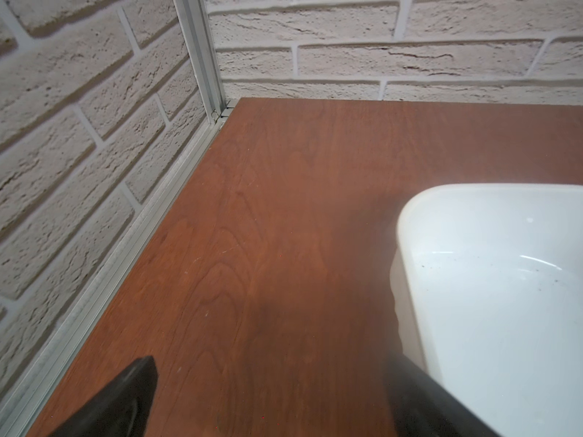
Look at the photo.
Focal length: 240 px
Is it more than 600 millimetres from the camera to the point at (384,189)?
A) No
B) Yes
A) No
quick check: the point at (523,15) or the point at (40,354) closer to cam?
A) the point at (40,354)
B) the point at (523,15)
A) the point at (40,354)
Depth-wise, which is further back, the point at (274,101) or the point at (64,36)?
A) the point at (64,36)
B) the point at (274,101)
B) the point at (274,101)
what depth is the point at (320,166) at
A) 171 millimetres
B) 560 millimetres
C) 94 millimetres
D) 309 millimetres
D) 309 millimetres
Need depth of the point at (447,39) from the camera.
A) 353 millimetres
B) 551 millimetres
A) 353 millimetres
